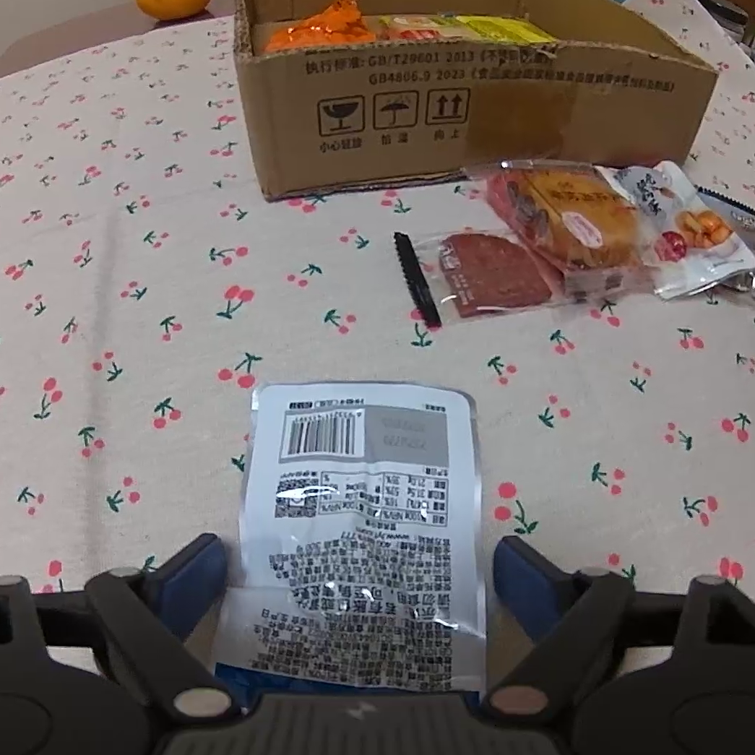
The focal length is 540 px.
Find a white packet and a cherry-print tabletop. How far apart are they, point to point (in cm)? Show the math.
White packet: at (359, 531), depth ~ 16.2 cm
Cherry-print tabletop: at (28, 278), depth ~ 22.2 cm
Gap across the image ~ 19.3 cm
Depth gap = 22.2 - 16.2 = 6.0 cm
Total distance = sqrt(gap across the image**2 + depth gap**2) = sqrt(19.3**2 + 6.0**2) = 20.2 cm
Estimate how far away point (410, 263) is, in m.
0.218
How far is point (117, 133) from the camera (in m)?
0.285
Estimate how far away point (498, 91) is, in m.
0.208
